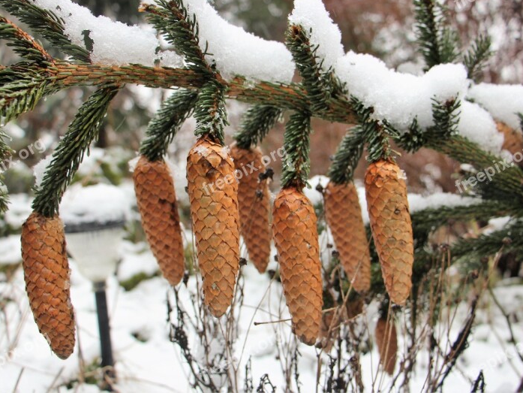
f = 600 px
- Quick check: how far is the pine cone seen at (214,221) from the black metal post seen at (104,335)? Roughly is fine. Tell me briefly.
- I get 26 inches.
- Report the point-to-point distance between the spot at pixel (491,198) and the spruce branch seen at (73,150). Roughly is fine. Tell me briefly.
- approx 17 inches
- Give the depth of the spruce branch seen at (73,150) relative to the camera. Roughly is fine. Tell me briefly.
- I'd estimate 19 inches.
- Range to the pine cone seen at (214,221)? Roughly is fine. Tell me briefly.
- That's 17 inches.
